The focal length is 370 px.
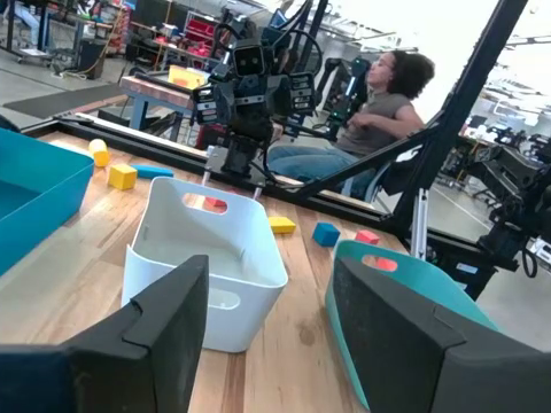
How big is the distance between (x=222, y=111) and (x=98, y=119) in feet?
1.212

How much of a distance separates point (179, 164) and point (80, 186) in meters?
0.319

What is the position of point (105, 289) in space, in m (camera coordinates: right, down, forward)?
(-0.164, 0.080, 0.343)

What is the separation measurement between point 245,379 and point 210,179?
48.2cm

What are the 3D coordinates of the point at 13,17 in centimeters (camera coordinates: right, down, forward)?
(-307.0, -221.5, 407.6)

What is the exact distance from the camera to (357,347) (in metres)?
0.091

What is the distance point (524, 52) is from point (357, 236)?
13.540 feet

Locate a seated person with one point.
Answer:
(379, 109)

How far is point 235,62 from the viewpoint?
1.839 feet

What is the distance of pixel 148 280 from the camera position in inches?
11.03

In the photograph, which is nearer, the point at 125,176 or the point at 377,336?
the point at 377,336

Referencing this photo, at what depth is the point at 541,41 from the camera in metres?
3.658

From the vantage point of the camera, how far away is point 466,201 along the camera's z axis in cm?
393.0

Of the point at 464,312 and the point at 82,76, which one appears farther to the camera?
the point at 82,76

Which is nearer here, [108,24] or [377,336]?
[377,336]

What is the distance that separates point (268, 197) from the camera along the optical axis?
2.471ft

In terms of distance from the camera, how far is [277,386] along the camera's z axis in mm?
316

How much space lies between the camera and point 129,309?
0.227ft
